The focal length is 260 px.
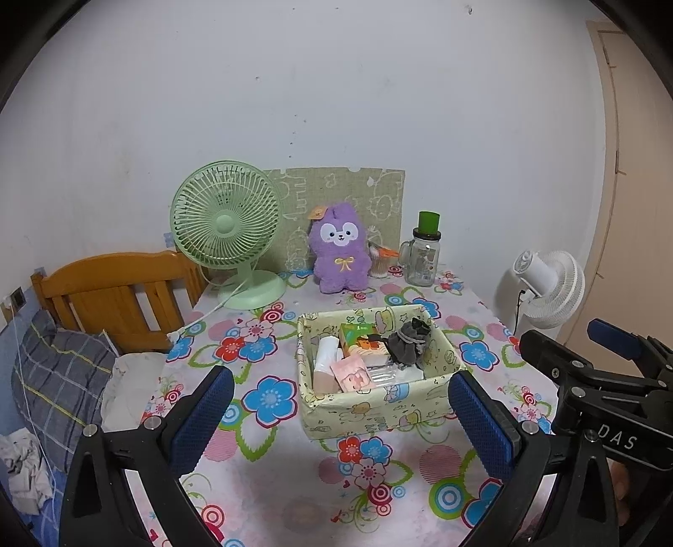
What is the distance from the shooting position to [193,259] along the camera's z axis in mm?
452

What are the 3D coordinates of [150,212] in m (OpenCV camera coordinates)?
(-0.537, -0.233, 0.566)

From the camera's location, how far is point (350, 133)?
56.0 cm

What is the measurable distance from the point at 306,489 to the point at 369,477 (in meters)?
0.075

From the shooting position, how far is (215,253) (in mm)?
440

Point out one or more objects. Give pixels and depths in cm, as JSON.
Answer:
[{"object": "pale-yellow printed fabric box", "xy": [379, 416], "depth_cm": 27.4}, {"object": "fluffy purple plush bunny", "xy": [341, 254], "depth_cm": 59.4}]

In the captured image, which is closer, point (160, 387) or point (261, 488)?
point (261, 488)

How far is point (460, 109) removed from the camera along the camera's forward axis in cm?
53.7

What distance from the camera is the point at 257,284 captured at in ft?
2.010

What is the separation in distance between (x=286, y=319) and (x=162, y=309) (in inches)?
18.88

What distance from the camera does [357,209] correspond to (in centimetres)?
66.7

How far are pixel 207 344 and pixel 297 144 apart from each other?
1.656 ft

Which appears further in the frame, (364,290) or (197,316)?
(364,290)

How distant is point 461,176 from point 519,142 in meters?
0.291

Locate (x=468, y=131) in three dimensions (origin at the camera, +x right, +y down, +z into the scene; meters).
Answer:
(0.375, -0.474, 0.574)

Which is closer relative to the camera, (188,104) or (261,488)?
(261,488)

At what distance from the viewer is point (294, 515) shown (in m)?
0.205

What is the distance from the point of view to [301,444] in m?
0.290
